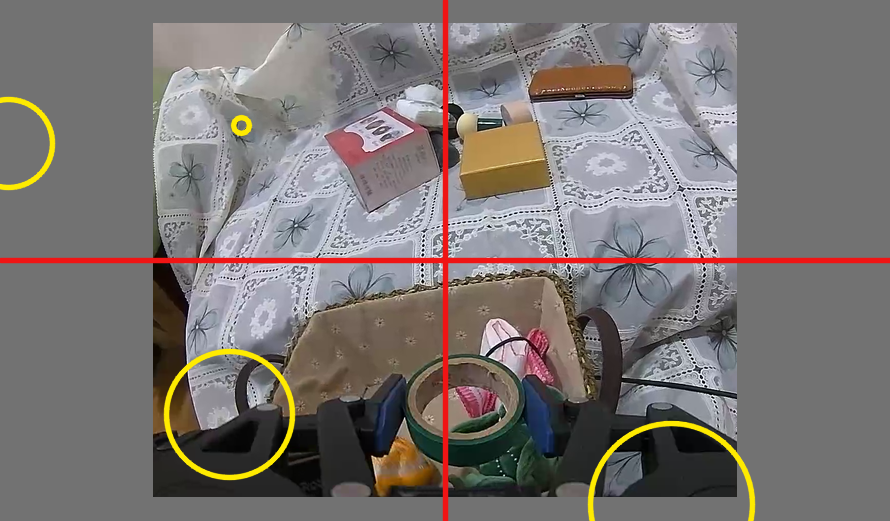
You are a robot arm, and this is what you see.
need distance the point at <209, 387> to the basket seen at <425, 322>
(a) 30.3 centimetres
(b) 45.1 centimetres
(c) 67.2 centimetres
a

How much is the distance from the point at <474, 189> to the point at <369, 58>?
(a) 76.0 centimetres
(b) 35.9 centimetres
b

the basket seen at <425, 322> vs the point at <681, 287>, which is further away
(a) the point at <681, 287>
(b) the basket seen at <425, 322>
b

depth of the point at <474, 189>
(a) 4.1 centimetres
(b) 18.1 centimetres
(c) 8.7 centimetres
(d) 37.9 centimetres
d

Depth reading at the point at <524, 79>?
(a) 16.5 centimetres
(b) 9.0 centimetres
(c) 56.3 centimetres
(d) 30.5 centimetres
c

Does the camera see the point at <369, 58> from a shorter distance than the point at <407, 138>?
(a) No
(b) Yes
a

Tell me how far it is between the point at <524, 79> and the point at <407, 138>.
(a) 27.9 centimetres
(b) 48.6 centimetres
a

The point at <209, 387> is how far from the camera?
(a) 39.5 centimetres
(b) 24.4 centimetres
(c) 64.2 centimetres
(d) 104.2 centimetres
a

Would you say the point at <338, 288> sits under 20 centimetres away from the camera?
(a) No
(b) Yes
a

